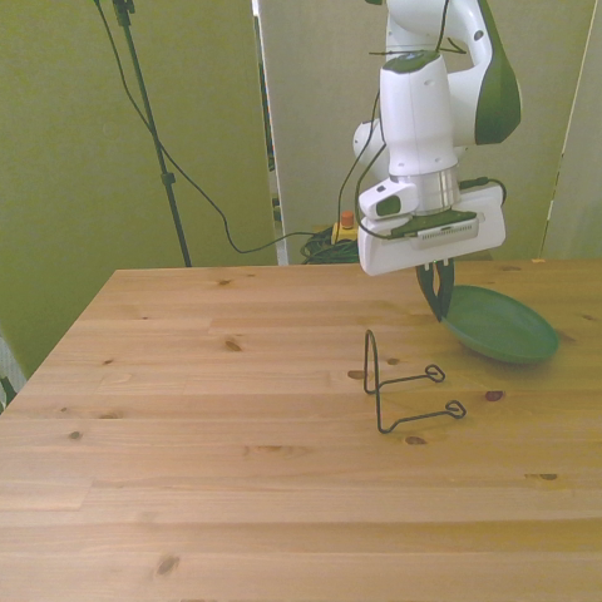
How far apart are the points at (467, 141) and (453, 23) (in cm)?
19.7
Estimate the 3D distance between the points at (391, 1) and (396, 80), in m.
0.269
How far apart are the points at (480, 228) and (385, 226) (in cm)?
13.3
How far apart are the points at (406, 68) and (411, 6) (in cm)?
23.7
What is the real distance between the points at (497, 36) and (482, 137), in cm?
13.7
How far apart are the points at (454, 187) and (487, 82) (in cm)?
13.8
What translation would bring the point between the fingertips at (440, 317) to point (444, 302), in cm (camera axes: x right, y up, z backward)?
0.1, 2.2, 2.2
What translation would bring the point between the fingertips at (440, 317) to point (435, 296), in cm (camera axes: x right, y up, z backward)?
-1.3, 3.1, 2.8
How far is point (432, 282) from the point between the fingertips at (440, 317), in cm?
6.6
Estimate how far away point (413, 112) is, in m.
0.562
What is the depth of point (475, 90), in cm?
61.6
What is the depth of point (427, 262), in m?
0.673
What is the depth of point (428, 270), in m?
0.678
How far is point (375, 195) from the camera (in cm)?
63.9
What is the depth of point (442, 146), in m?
0.586
